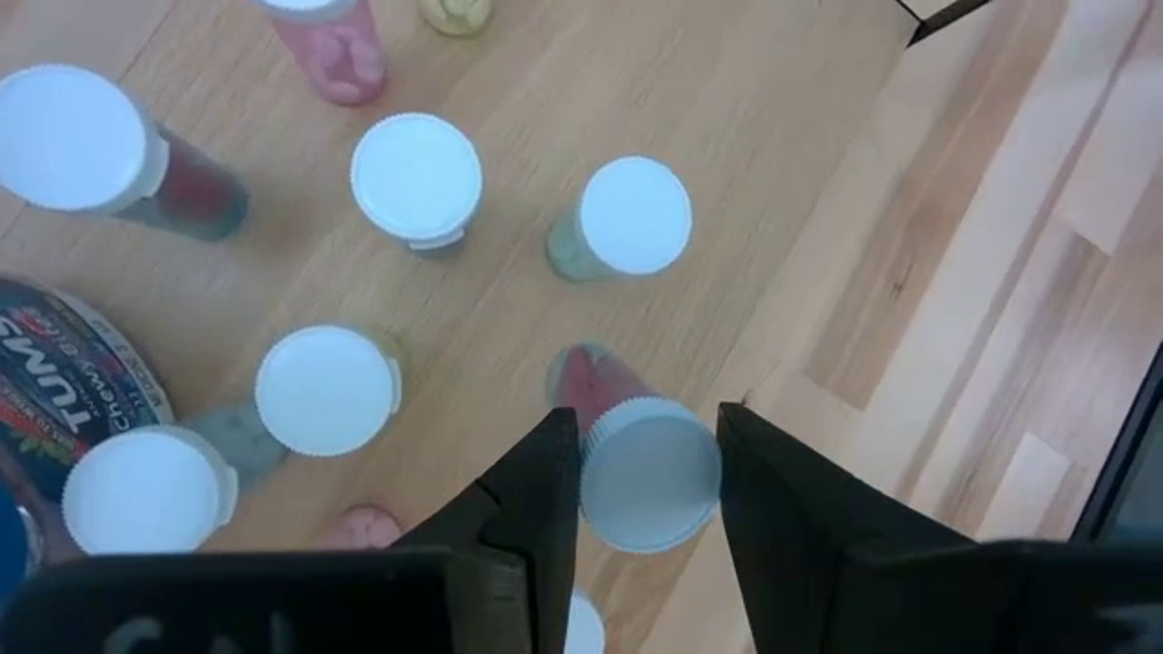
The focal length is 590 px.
- Which of the white cap at (651, 460) or the bottle at (91, 160) has the larger y coordinate if y increases upward in the image?
- the bottle
- Suppose you trimmed away the right half of the picture. Would most of the bottle at (91, 160) remain?
- yes
- Would light from a torch held at the bottle at (91, 160) have to travel left or right across the picture to reach the white cap at (651, 460)?
- right
